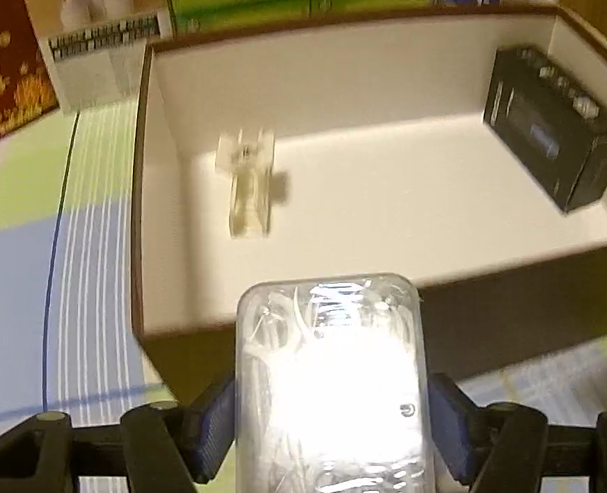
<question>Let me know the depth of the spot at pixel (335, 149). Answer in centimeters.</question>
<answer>Around 43.2 centimeters.</answer>
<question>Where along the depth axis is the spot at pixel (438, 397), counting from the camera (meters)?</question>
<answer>0.125 meters from the camera.</answer>
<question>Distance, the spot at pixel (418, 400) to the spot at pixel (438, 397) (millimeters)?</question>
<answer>Straight line: 9 millimeters.</answer>
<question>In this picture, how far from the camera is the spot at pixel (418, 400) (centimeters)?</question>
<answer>13.3 centimeters, roughly.</answer>
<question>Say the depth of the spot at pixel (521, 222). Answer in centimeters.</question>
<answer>I'd say 37.4 centimeters.</answer>
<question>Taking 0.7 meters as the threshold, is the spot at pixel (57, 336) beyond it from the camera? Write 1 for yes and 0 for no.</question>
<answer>0</answer>
